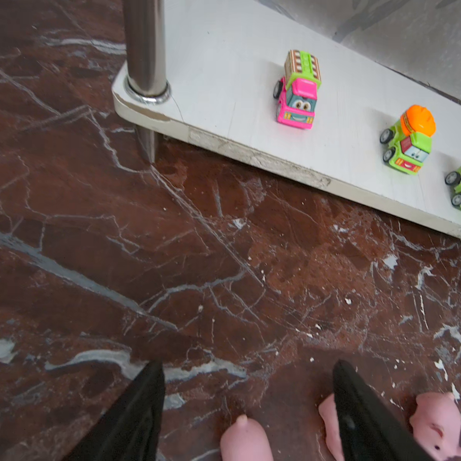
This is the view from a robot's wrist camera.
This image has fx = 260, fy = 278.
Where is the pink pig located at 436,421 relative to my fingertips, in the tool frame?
right: 14.3 cm; down: 12.5 cm; forward: 5.2 cm
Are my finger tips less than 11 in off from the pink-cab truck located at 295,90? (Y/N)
Y
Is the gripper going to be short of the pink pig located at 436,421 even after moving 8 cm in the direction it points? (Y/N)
N
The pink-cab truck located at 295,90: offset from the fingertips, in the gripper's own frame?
right: 3.6 cm; up: 8.8 cm; forward: 15.6 cm
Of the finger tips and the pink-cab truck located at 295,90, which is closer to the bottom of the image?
the finger tips
